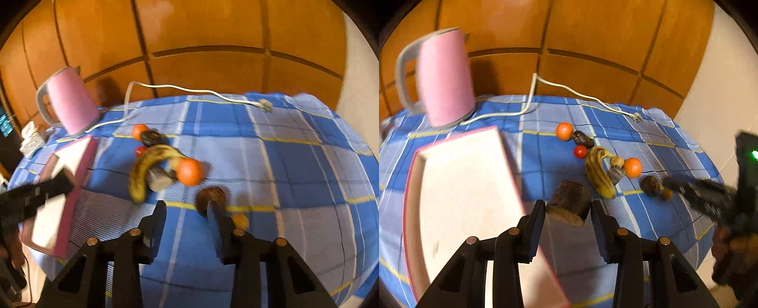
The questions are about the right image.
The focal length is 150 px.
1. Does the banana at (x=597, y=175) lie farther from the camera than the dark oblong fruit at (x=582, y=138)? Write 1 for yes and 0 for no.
0
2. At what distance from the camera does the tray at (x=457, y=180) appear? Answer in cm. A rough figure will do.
19 cm
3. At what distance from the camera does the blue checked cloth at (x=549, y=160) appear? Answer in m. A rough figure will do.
0.26 m
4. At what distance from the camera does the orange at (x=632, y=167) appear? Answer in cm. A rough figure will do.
26 cm
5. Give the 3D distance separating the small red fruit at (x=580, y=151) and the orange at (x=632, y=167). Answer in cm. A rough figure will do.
11 cm
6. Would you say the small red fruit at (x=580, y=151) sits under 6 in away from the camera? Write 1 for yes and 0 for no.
0
